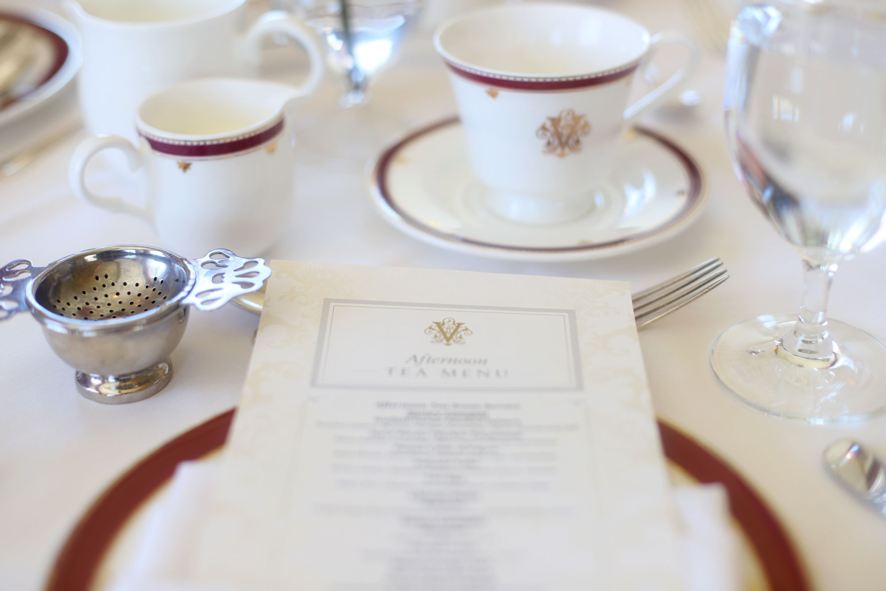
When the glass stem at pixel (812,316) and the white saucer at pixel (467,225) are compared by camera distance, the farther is the white saucer.
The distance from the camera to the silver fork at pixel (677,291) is 419 millimetres.
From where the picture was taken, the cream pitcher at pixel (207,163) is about 430 millimetres away.
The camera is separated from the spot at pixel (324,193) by 516 millimetres.
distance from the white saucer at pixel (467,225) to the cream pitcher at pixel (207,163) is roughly 115 millimetres
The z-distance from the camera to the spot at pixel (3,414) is 375 millimetres.
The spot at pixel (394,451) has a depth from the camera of 337 millimetres.
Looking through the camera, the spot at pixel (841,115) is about 343 millimetres away.
